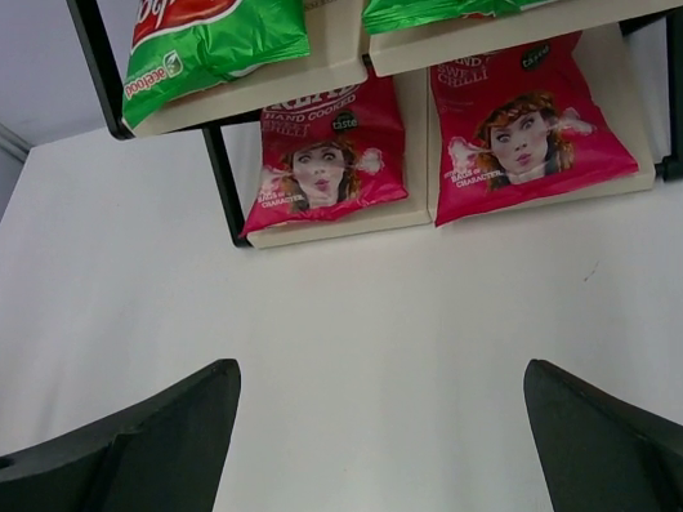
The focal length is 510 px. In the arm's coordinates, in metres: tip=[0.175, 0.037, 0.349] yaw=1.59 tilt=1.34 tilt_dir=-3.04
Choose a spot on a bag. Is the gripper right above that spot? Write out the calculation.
Bag: pixel (201, 38)
Going straight down, the gripper lands at: (510, 488)
Offset right in the image: about -0.161 m
Offset up in the image: about 0.295 m
Image right, in the arm's axes = (cos(yaw), sin(yaw)) = (cos(1.59), sin(1.59)) = (-0.019, 1.000)
Image up, in the arm's axes = (-sin(yaw), cos(yaw)) = (-1.000, -0.019)
Move = offset right * image right + offset up * image up = -0.161 * (-0.019, 1.000) + 0.295 * (-1.000, -0.019) = (-0.292, -0.167) m
New position = tip + move = (0.175, 0.037) + (-0.292, -0.167) = (-0.117, -0.130) m
Distance to move = sqrt((-0.292)^2 + (-0.167)^2) = 0.336 m
Lined up (within 0.02 m)? 0.336 >= 0.02, so no
